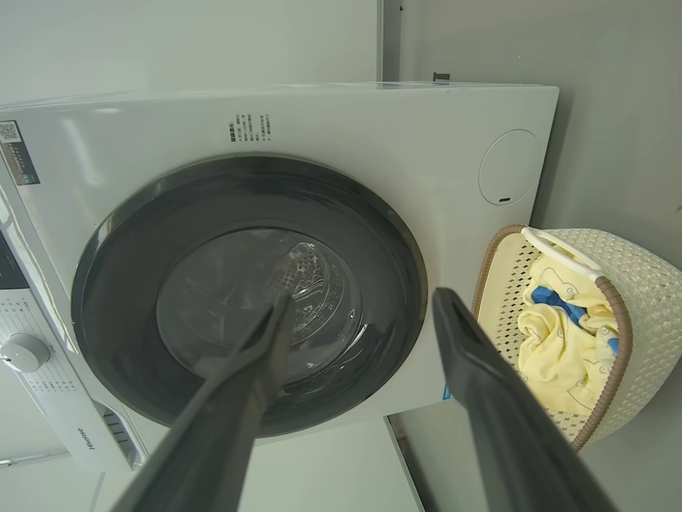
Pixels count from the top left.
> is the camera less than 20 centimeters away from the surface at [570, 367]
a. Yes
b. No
b.
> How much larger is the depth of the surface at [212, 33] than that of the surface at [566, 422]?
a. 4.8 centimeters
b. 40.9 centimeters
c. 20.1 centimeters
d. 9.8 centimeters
b.
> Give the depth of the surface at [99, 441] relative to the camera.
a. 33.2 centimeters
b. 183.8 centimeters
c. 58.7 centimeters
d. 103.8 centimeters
c.
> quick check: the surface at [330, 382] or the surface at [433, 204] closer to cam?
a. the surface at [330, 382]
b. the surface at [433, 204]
b.
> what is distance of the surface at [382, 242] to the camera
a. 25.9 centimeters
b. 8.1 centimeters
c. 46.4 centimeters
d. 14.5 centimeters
c.
